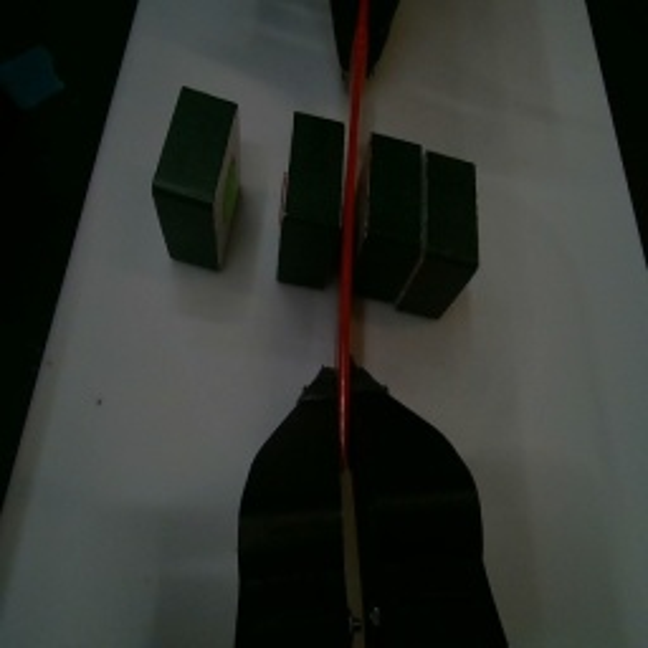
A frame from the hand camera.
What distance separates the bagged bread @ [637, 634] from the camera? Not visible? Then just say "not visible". not visible
